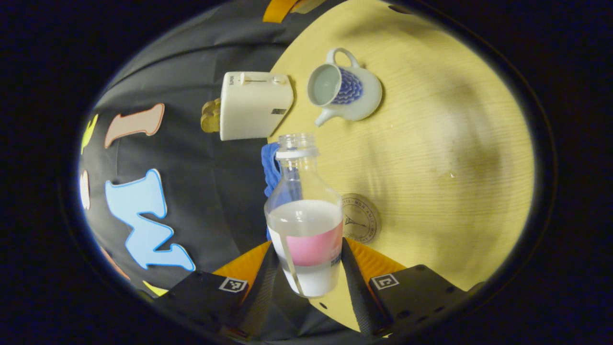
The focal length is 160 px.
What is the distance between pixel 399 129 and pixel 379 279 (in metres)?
0.168

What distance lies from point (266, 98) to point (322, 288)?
0.390 m

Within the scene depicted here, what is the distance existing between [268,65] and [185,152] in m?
0.500

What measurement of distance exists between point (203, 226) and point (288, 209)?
436 millimetres

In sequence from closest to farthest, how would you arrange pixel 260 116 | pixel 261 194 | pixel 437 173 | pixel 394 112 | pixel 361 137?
pixel 437 173 → pixel 394 112 → pixel 361 137 → pixel 260 116 → pixel 261 194

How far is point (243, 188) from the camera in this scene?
44.6 centimetres

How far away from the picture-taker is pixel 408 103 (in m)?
0.128

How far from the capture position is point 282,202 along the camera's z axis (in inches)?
3.84

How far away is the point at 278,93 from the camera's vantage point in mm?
302

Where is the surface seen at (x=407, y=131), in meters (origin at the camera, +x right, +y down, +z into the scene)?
(0.114, -0.057, 0.137)

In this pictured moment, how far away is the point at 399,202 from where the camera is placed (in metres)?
0.155

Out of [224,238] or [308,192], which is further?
[224,238]

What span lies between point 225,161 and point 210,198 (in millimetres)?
136

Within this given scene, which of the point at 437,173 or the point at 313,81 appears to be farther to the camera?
the point at 313,81

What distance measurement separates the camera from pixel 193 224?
1.146 feet

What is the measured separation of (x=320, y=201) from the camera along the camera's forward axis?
98mm

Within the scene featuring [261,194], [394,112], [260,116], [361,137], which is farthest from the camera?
[261,194]

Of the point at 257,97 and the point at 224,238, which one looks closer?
the point at 257,97

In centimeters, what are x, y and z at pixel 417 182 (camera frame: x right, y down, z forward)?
(12.1, 0.8, 13.4)

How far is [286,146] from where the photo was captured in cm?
9.9

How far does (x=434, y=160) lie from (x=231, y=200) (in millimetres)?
485

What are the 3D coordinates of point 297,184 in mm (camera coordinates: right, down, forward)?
(-6, 6, 100)

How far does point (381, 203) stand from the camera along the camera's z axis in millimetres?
175
